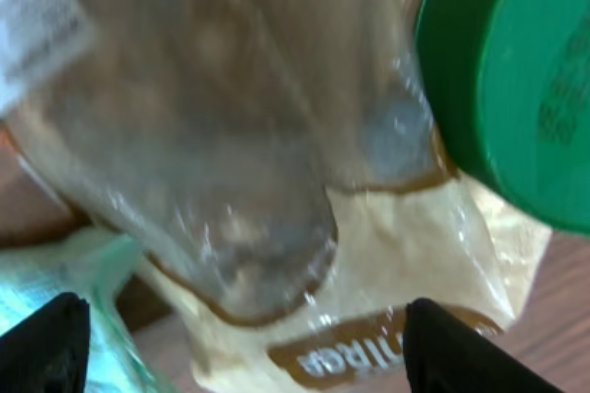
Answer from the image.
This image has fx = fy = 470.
in gripper-cam coordinates, is the green-lidded jar an up move or a down move? Answer in JSON. -> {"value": "up"}
How far must I translate sideways so my jaws align with the green-lidded jar in cm? Answer in JSON. Positive means right. -> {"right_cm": 5}
